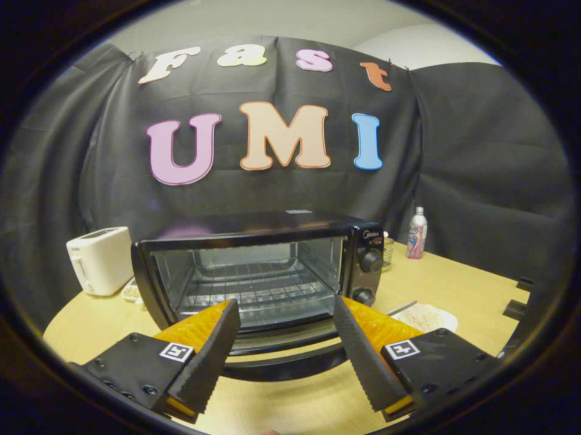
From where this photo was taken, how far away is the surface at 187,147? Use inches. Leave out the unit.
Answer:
24.8
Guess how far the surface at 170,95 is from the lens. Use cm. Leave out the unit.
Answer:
56.6
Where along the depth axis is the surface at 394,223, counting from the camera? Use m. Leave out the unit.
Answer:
0.906
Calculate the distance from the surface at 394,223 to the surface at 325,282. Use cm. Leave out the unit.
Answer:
75.2
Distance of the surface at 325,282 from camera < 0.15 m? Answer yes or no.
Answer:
no
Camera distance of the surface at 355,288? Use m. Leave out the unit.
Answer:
0.273
